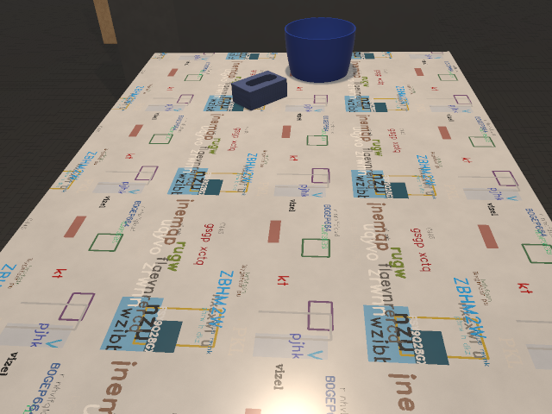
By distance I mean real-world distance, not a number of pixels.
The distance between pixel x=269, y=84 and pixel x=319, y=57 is 12.4 cm.
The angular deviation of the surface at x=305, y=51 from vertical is 5°.
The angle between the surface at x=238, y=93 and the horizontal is 90°.
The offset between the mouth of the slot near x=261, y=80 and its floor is 1.3 cm.
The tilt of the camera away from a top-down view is 53°.
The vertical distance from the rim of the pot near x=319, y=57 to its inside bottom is 8.4 cm.
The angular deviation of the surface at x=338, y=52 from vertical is 5°.
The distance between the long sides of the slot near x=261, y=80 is 2.8 cm.
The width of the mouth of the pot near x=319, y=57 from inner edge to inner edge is 13.7 cm.
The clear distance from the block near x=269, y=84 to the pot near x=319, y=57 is 6.4 cm.
